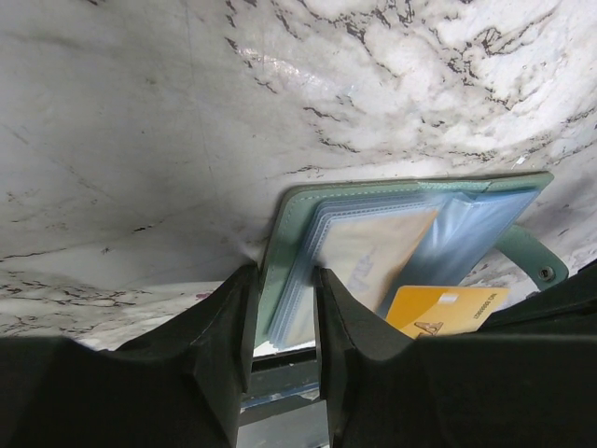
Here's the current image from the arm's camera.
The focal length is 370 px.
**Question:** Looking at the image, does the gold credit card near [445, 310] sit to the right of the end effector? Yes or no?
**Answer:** yes

